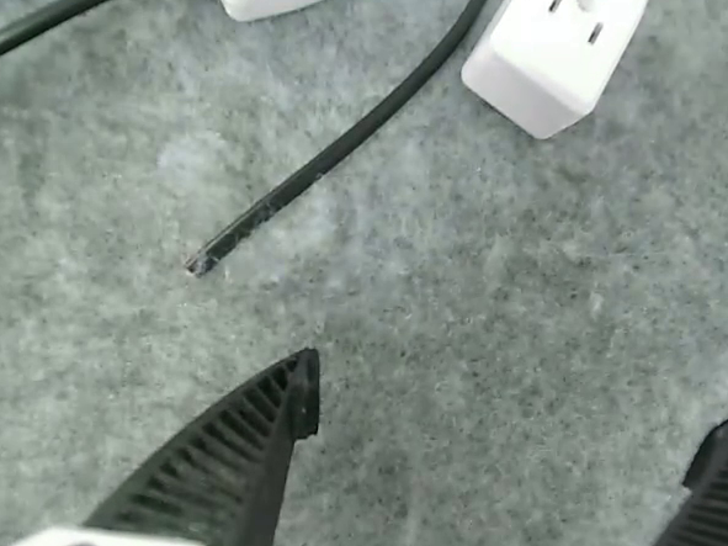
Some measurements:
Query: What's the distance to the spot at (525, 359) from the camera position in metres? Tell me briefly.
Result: Roughly 0.144 metres from the viewpoint.
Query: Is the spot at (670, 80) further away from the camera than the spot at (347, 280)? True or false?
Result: True.
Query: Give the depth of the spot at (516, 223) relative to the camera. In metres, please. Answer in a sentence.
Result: It's 0.147 metres away.
